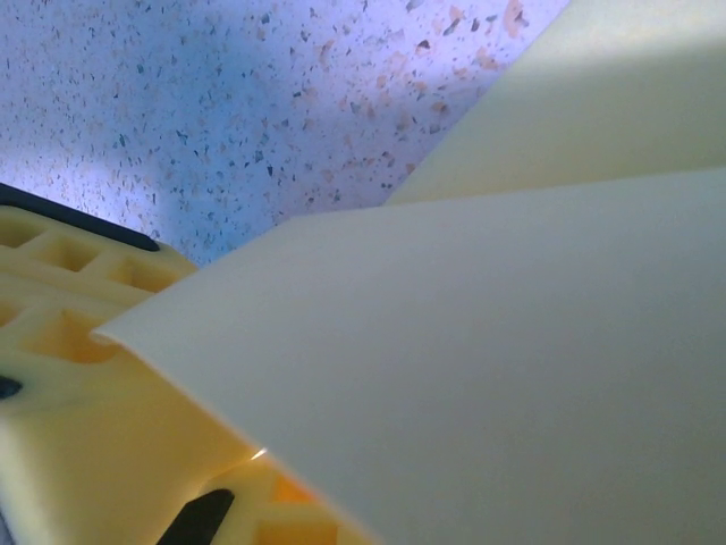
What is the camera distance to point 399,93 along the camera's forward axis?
0.084 meters

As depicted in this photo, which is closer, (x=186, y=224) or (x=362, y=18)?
(x=362, y=18)

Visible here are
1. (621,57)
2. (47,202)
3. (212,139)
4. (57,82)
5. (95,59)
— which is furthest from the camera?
(57,82)

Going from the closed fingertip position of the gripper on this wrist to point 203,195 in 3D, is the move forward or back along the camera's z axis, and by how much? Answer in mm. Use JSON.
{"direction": "forward", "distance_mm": 35}

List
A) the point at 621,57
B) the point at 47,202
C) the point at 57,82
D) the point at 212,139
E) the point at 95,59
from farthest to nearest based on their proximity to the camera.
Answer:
the point at 57,82
the point at 95,59
the point at 212,139
the point at 47,202
the point at 621,57

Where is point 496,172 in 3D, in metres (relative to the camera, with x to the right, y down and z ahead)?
(0.021, -0.017, 0.070)

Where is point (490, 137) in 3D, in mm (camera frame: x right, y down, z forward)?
(20, -22, 70)

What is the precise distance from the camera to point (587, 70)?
0.062m

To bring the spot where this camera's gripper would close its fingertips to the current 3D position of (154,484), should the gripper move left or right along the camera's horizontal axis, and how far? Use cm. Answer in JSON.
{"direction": "left", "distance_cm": 2.9}

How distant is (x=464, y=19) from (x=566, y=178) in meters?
0.033

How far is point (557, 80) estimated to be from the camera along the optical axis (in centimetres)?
6.5

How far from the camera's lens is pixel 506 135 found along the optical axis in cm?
6.9

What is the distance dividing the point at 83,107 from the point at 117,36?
0.127 ft

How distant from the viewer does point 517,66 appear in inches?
2.71

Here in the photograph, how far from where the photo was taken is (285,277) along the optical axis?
61mm

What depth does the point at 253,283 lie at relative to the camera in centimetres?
6.2

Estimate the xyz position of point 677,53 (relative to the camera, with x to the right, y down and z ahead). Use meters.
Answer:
(0.040, -0.029, 0.057)

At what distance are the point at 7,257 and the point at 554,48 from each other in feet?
0.289

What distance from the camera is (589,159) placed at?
6.2 cm

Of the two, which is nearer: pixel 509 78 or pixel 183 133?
pixel 509 78

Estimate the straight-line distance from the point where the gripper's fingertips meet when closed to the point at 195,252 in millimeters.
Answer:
78

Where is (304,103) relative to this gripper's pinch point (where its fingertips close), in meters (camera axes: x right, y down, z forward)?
(-0.015, -0.073, 0.006)

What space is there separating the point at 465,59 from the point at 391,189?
2.6 cm

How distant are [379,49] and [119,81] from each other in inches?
4.51

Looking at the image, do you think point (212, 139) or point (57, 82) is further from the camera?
point (57, 82)

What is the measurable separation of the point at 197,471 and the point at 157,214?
0.105 metres

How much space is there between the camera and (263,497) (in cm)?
6.2
